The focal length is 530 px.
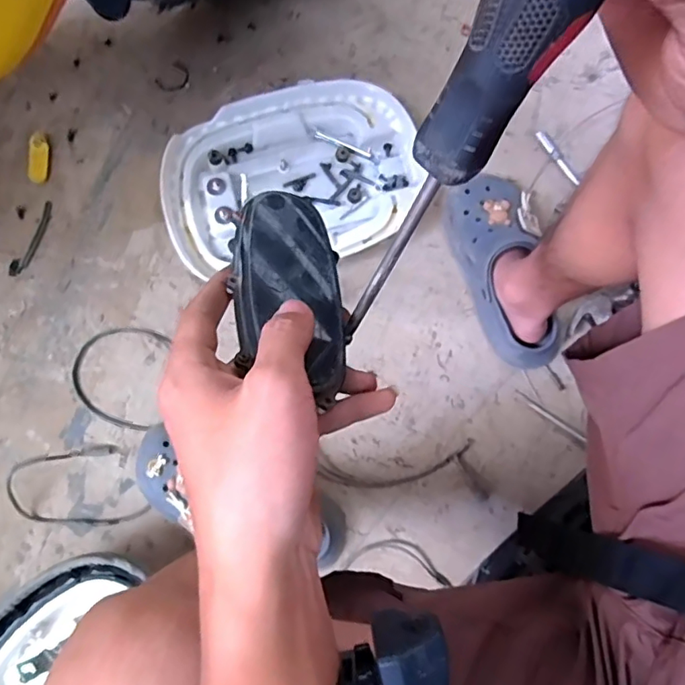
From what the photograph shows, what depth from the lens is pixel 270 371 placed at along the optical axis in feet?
0.654

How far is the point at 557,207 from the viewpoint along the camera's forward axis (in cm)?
75.8

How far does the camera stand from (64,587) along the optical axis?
584 millimetres

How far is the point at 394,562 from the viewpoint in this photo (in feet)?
2.140

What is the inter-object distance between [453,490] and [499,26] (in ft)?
1.959

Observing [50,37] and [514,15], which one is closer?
[514,15]

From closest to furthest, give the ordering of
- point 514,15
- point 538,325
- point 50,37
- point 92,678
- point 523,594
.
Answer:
1. point 514,15
2. point 92,678
3. point 523,594
4. point 538,325
5. point 50,37

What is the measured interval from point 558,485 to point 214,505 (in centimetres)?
59.8

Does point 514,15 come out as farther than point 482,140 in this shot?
No

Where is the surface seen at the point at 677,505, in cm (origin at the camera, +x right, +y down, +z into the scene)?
(22.0, 10.7, 35.2)

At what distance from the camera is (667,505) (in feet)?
1.187

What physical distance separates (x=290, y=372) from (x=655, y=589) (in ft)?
0.942

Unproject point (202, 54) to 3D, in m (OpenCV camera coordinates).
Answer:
(-0.215, -0.441, 0.826)

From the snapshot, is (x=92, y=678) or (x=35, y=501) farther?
(x=35, y=501)

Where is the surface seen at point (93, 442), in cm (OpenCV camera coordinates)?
(-32.6, 13.2, 68.7)

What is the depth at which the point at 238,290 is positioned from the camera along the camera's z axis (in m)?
0.262

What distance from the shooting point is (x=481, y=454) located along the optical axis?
682 millimetres

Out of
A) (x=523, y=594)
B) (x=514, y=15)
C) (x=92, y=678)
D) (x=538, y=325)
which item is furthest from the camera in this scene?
(x=538, y=325)

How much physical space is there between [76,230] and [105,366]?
21.2cm

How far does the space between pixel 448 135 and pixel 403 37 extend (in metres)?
0.746

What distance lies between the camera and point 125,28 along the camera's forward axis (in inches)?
32.70

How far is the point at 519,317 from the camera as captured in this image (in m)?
0.657

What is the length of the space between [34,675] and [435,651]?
51.9cm
